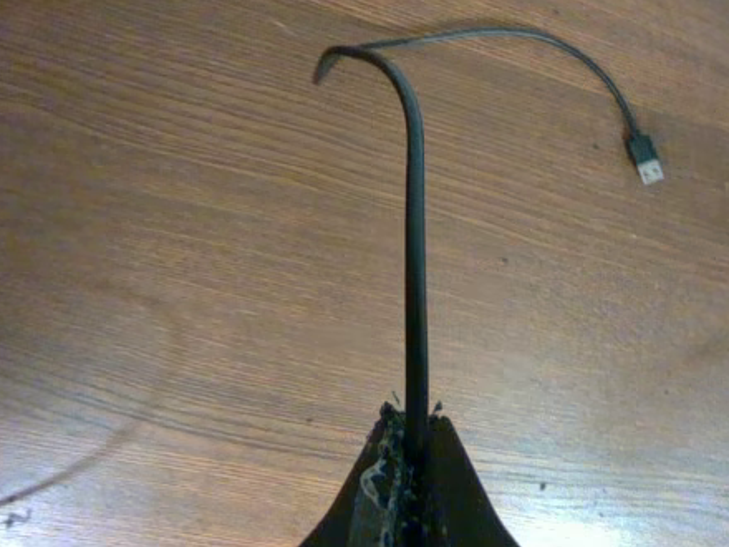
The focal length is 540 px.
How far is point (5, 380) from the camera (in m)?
0.31
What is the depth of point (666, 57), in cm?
34.7
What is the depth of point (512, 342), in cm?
34.8
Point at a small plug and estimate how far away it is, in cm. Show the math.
Position in the image: (640, 143)
Opposite edges: (635, 135), (654, 181)
Apparent size = √((654 - 635)² + (181 - 135)²) = 50 px
Real size ≈ 3.2 cm
Distance = focal length · real size / apparent size = 540 · 3.2 / 50 = 34.6 cm
